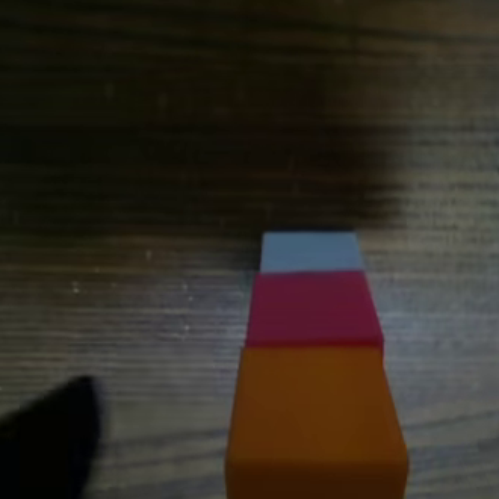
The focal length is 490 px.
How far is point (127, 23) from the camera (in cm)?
11.6
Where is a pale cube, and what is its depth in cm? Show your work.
Pixel: (310, 251)
Edge pixels: (262, 252), (359, 252)
Apparent size = 359 - 262 = 97 px
Real size ≈ 2.5 cm
Depth = focal length * real size / apparent size = 490 * 2.5 / 97 = 12.6 cm
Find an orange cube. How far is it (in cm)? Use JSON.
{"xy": [316, 418], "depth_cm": 7.5}
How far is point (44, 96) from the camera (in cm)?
12.2
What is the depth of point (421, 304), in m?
0.149
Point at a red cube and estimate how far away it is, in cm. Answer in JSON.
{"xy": [313, 313], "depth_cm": 10.0}
